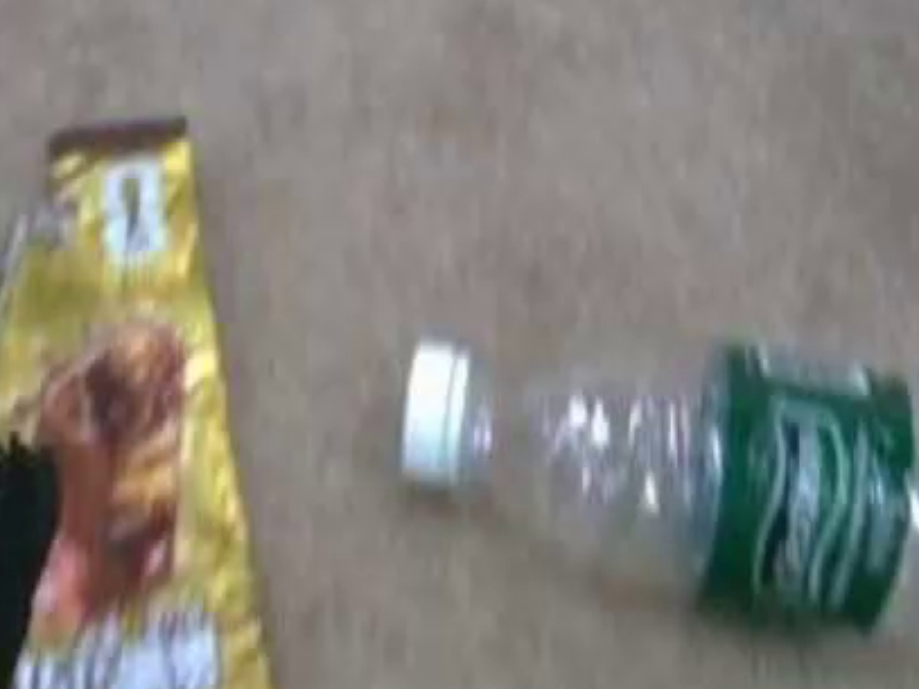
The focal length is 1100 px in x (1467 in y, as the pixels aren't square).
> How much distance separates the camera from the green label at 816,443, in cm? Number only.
30
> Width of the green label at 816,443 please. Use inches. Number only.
2
